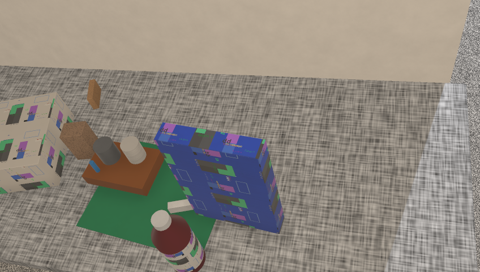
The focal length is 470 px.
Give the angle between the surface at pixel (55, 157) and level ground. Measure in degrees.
90
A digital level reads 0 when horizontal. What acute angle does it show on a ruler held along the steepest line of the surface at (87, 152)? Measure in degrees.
90
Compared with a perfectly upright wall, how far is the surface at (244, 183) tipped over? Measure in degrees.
0
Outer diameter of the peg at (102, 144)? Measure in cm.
4.3
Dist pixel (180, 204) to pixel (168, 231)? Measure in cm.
17.1
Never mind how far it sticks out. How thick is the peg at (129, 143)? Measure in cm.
3.9
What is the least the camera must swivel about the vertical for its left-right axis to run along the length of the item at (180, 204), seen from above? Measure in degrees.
5
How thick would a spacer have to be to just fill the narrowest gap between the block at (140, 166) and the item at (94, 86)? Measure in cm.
13.1
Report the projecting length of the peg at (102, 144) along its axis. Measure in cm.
4.7
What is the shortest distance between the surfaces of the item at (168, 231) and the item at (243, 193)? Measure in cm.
5.5
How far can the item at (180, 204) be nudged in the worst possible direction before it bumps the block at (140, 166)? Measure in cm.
6.2
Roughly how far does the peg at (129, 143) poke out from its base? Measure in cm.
4.8
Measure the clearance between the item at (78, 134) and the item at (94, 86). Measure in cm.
10.9
